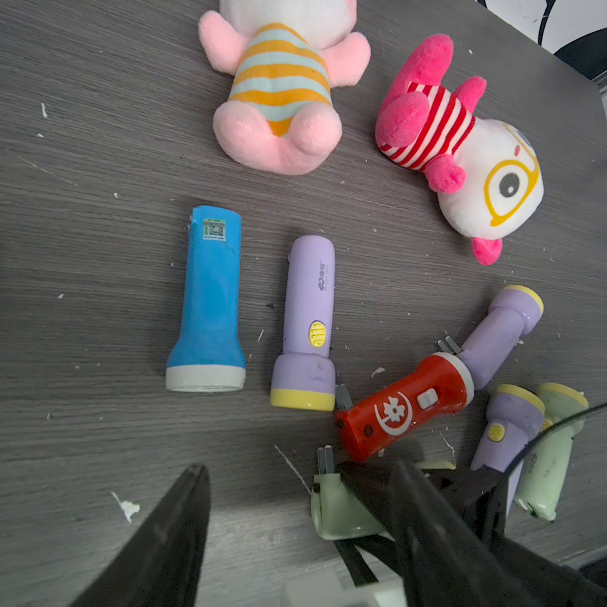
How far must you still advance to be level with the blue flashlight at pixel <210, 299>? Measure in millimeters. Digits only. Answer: 125
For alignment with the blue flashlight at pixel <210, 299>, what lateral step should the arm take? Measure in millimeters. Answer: left: 53
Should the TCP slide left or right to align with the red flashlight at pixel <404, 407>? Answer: right
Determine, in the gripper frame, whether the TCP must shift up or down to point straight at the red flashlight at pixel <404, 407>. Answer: down
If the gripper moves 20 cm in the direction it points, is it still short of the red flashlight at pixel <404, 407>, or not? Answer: No.
